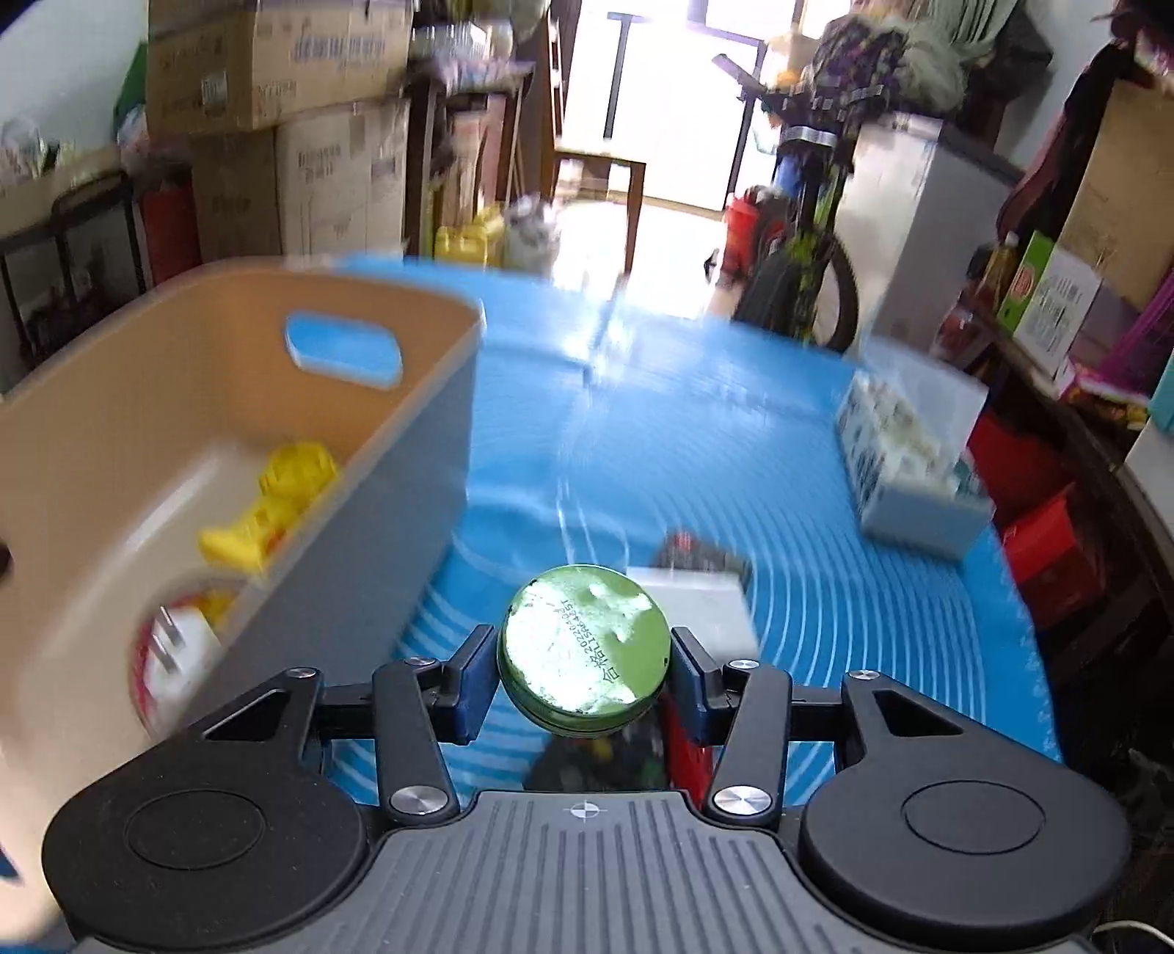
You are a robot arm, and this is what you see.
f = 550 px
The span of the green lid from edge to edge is 4 centimeters.
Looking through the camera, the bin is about 27 centimeters away.
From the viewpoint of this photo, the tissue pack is 31 centimeters away.
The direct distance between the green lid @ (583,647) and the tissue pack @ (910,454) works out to 29 centimeters.
